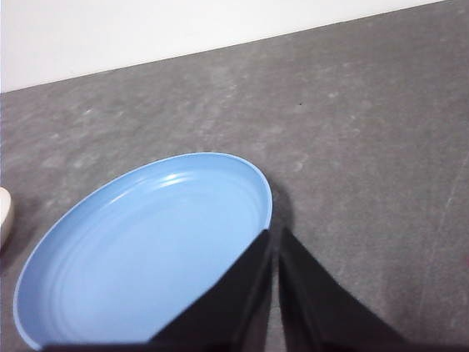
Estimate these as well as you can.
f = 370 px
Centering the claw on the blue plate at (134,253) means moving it 11.3 cm to the left and 11.6 cm down.
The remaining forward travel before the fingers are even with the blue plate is 15.1 cm.
